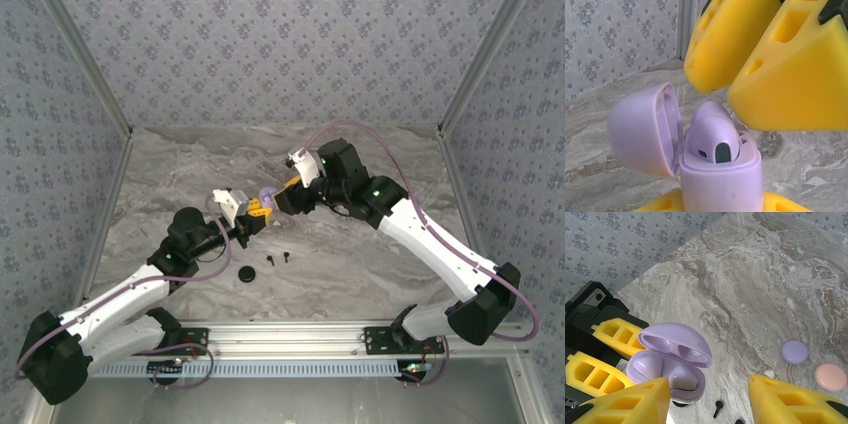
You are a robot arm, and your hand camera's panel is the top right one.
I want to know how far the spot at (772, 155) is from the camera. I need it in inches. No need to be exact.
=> Roughly 21 inches.
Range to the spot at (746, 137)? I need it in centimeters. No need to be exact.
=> The spot at (746, 137) sits about 8 centimeters away.
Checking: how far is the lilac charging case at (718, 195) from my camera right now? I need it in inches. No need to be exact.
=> Looks like 3 inches.
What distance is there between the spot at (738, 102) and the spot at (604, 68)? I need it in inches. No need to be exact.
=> It's about 27 inches.
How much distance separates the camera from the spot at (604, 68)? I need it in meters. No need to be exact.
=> 0.73 meters, roughly.
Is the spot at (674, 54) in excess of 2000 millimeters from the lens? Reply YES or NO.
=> NO
